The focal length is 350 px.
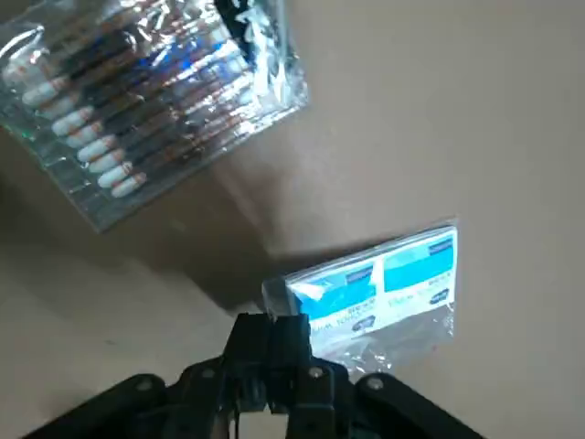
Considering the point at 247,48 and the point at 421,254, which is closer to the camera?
the point at 247,48

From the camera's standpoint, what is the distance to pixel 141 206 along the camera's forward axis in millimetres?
154

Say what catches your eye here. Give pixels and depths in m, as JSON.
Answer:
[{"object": "swab packet", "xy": [146, 91], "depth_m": 0.135}, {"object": "blue-labelled packet", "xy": [383, 283], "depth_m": 0.197}]

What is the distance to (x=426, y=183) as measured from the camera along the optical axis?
0.181 m

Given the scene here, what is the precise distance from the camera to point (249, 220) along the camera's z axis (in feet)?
0.552

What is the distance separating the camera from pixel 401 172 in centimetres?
17.5

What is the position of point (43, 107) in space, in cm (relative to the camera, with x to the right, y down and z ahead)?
(-9.4, -4.3, 13.1)

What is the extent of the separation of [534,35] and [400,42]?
0.220 ft

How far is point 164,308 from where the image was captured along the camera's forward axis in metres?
0.177

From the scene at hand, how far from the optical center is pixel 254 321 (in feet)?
0.437

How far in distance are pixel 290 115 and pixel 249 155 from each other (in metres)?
0.025

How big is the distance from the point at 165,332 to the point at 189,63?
13.0 centimetres

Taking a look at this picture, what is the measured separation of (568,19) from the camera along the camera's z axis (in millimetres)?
163

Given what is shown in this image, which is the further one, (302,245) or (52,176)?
(302,245)

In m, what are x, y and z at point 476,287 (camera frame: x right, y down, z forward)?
(0.113, 0.040, 0.219)

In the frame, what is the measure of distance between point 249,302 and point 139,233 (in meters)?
0.065

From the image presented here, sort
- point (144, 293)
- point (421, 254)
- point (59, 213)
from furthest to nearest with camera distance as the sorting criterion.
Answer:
point (421, 254)
point (144, 293)
point (59, 213)

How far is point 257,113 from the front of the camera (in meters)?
0.148
